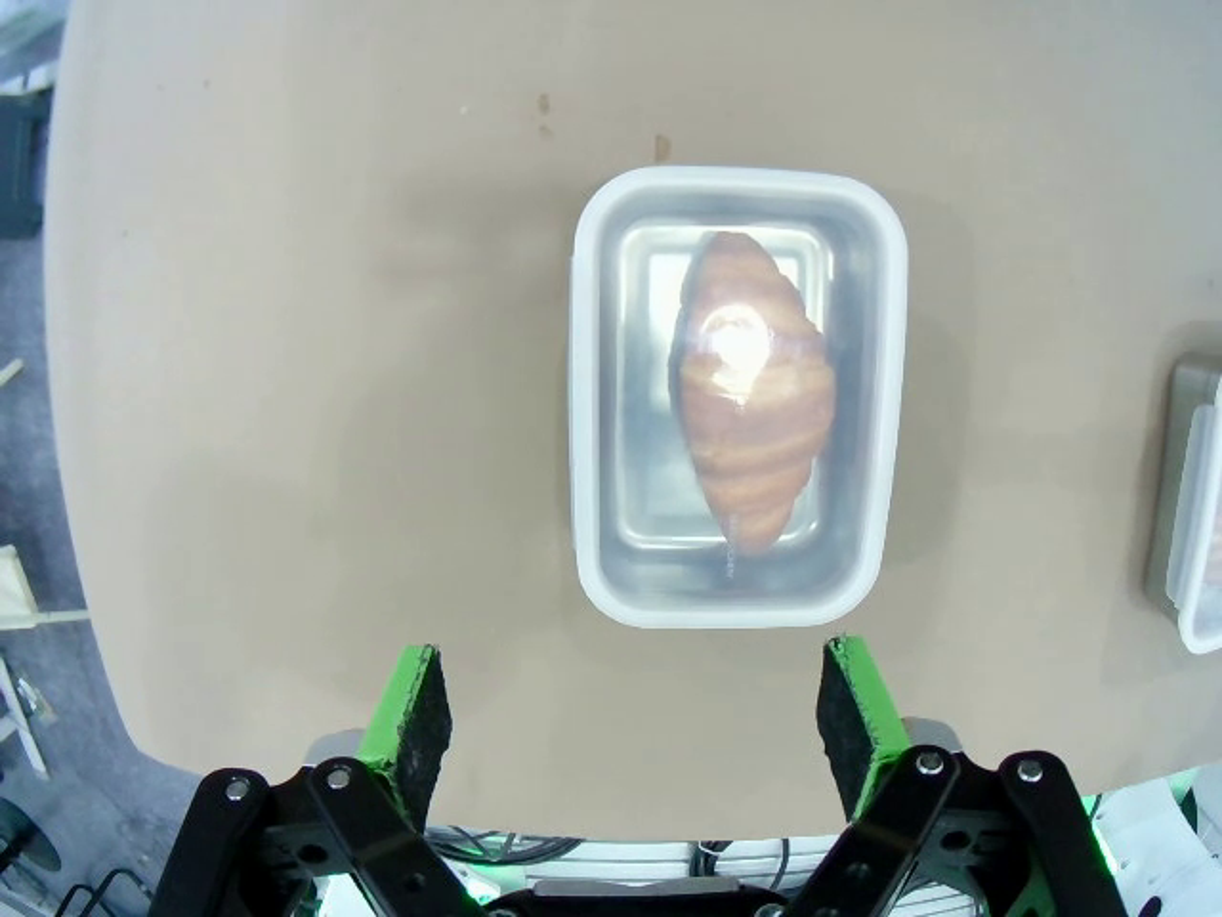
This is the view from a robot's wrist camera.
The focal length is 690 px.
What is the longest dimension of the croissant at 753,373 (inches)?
Somewhere around 5.1 inches.
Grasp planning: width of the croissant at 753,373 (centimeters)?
I'd say 6.7 centimeters.
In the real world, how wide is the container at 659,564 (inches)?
Just about 5.5 inches.
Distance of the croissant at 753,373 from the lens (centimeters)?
About 28.0 centimeters from the camera.
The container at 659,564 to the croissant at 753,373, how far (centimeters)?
Best guess: 11.8 centimeters.
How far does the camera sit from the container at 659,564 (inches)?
I'd say 13.8 inches.
